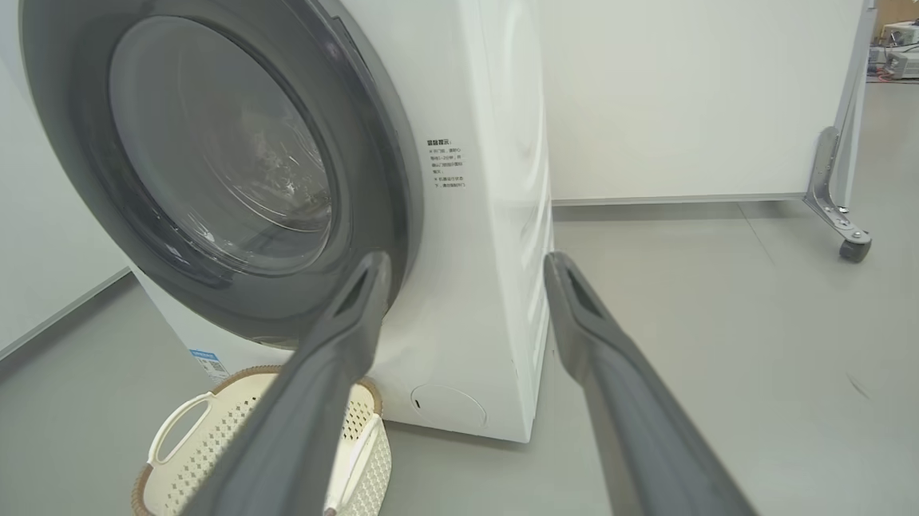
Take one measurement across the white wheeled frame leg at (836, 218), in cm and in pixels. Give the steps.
Physical size ≈ 24.0 cm
Opposite edges: (816, 149), (849, 260)
Apparent size = √((849 - 816)² + (260 - 149)²) = 116 px
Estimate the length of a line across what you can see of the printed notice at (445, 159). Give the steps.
Physical size ≈ 4.4 cm
Opposite edges: (444, 139), (448, 188)
Apparent size = √((448 - 444)² + (188 - 139)²) = 49 px
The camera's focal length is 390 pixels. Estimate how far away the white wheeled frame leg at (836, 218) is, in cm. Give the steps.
Distance from the camera = focal length × physical size / apparent size = 390 × 24.0 / 116 = 80.7 cm
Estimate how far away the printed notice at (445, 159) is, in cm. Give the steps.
Distance from the camera = focal length × physical size / apparent size = 390 × 4.4 / 49 = 35.0 cm
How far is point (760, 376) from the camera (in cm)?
60.4
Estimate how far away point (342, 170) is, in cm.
36.2
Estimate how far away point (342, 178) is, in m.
0.366
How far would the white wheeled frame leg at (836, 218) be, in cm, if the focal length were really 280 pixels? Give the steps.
Distance from the camera = focal length × physical size / apparent size = 280 × 24.0 / 116 = 57.9 cm
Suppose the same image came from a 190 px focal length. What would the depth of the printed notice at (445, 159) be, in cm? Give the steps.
Distance from the camera = focal length × physical size / apparent size = 190 × 4.4 / 49 = 17.1 cm
